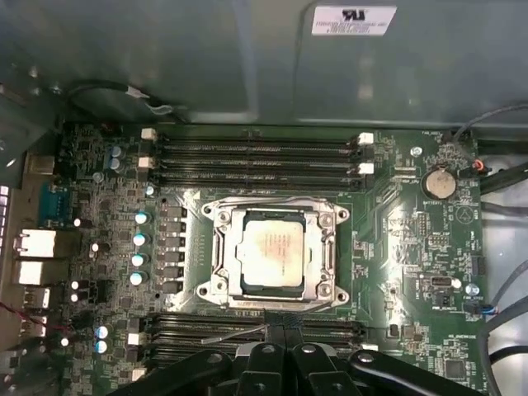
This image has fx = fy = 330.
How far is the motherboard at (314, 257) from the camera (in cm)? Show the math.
Physical span ≈ 28.4 cm
Opposite edges: (71, 260), (481, 256)
Span in pixels = √((481 - 71)² + (260 - 256)²) = 410 px
Distance from the camera = focal length × physical span / span in pixels = 330 × 28.4 / 410 = 22.9 cm
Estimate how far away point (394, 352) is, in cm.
21.6
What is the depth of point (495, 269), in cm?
23.3
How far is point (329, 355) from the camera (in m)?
0.116
